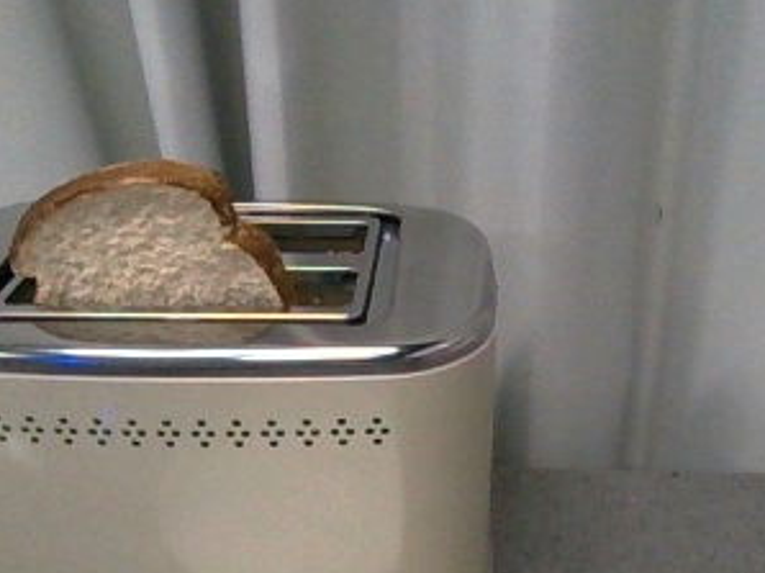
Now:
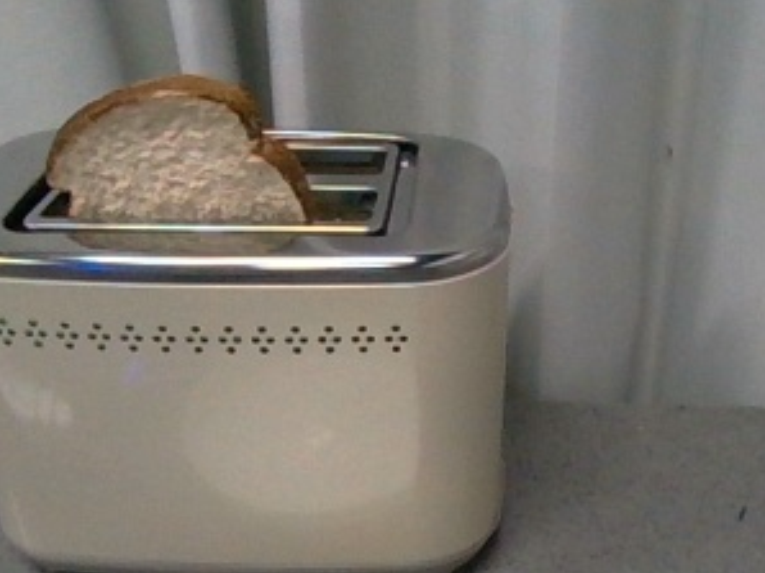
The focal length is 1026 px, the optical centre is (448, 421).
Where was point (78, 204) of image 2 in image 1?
[44, 291]
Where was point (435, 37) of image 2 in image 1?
[418, 100]
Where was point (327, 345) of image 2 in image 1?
[305, 438]
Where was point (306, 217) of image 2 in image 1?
[283, 302]
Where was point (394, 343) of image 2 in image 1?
[375, 435]
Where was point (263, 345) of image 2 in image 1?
[237, 439]
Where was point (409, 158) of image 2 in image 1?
[391, 231]
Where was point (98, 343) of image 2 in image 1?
[65, 437]
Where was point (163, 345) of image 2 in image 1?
[132, 439]
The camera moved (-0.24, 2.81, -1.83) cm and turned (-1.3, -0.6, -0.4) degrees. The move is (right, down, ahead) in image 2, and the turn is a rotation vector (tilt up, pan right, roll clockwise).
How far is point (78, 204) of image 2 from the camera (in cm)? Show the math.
In image 1: (44, 291)
Lens distortion: small
With the camera's turn undone = (44, 291) rotated by (1.3, 0.6, 0.4) degrees = (56, 265)
Disparity in y = 265 - 204 = 61 px
Pixels from centre = 265 - 421 = -156 px
Depth = (focal length * move down - pixels from centre * move ahead) / disparity = (1026 * 2.81 - (-156) * (-1.83)) / 61 = (2883.06 - 285.48) / 61 = 2597.58 / 61 = 42.6 cm
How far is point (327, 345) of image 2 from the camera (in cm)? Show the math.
In image 1: (305, 438)
Lens distortion: small
With the camera's turn undone = (305, 438) rotated by (1.3, 0.6, 0.4) degrees = (316, 414)
Disparity in y = 414 - 345 = 69 px
Pixels from centre = 414 - 421 = -7 px
Depth = (focal length * move down - pixels from centre * move ahead) / disparity = (1026 * 2.81 - (-7) * (-1.83)) / 69 = (2883.06 - 12.81) / 69 = 2870.25 / 69 = 41.6 cm
